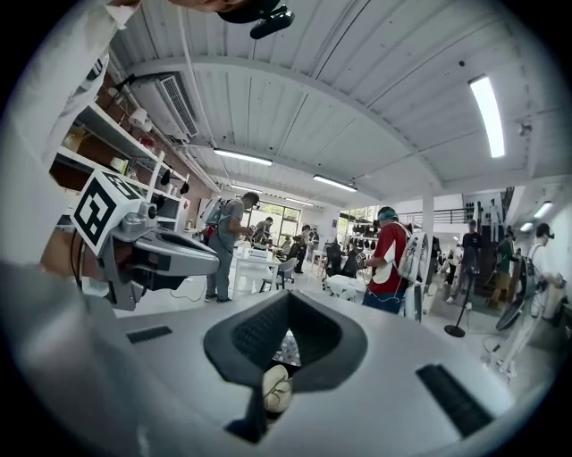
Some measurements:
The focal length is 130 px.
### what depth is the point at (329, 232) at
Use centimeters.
approximately 486.0 cm

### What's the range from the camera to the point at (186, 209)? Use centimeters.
approximately 270.9 cm

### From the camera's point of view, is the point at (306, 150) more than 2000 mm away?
yes

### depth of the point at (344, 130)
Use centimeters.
approximately 175.5 cm

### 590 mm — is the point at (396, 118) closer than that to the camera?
no

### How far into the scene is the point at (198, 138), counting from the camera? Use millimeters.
approximately 2369 mm

